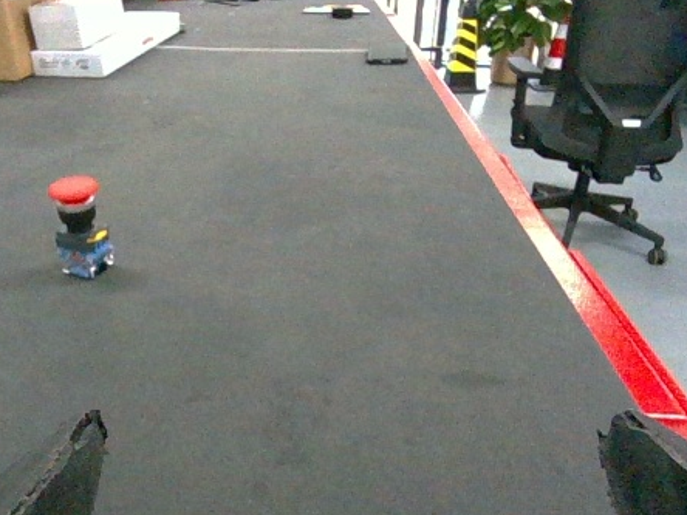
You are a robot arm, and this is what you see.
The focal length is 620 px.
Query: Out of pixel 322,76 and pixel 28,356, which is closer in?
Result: pixel 28,356
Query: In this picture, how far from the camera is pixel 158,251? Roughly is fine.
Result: 22 inches
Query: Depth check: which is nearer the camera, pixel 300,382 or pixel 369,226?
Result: pixel 300,382
